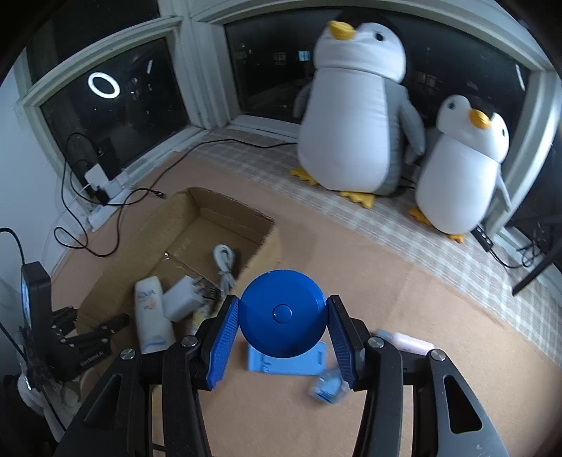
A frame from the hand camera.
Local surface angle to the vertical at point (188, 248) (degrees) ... 90
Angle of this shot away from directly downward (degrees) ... 40
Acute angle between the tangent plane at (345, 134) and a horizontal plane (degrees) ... 73
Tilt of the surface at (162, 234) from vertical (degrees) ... 7
